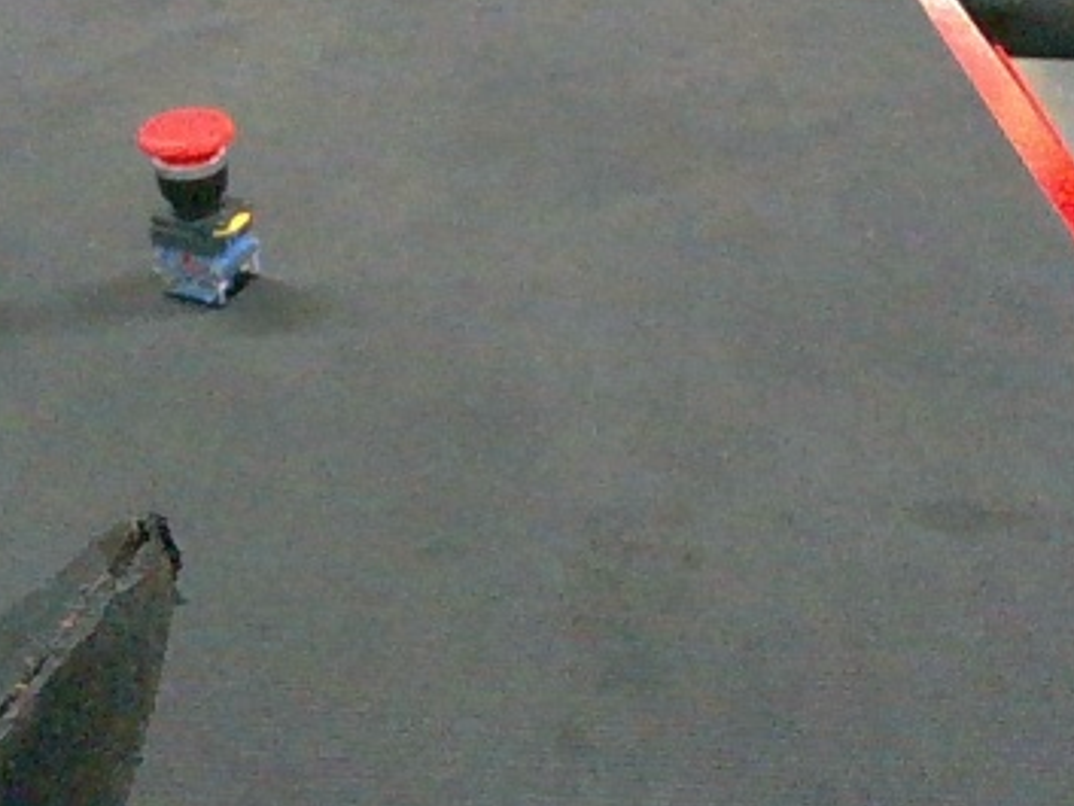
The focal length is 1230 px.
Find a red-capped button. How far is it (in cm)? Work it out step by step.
Location: (199, 132)
Endpoints: (138, 136), (232, 136)
Apparent size = 232 − 138 = 94 px
Actual size ≈ 3.9 cm
Depth = focal length × actual size / apparent size = 1230 × 3.9 / 94 = 51.0 cm
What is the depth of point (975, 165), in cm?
67.3
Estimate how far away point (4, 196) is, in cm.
61.9
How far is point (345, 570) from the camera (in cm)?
39.7
